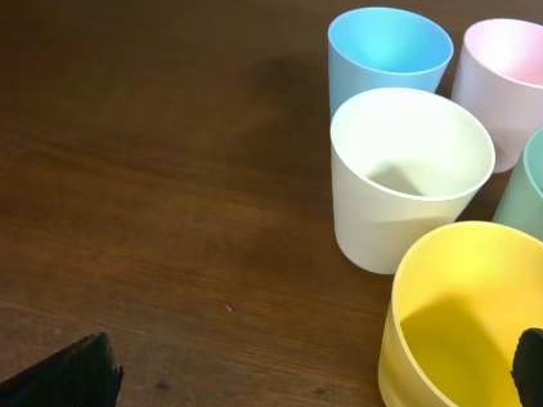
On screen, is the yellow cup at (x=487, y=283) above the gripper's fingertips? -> yes
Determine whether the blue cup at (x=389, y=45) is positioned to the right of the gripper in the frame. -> yes
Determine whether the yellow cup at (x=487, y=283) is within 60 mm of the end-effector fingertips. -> no
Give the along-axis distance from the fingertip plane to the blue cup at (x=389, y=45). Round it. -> approx. 9 in
